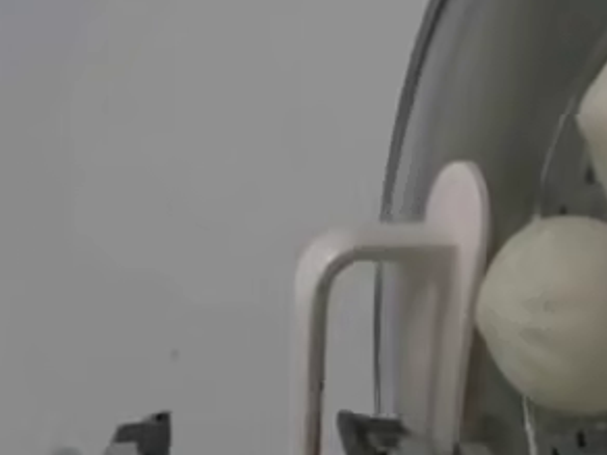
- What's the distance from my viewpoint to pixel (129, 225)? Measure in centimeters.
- It's about 48.0cm away.
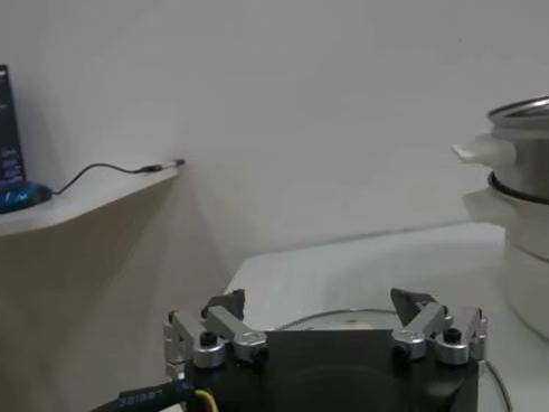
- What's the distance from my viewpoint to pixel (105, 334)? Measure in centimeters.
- It's about 87.6cm away.
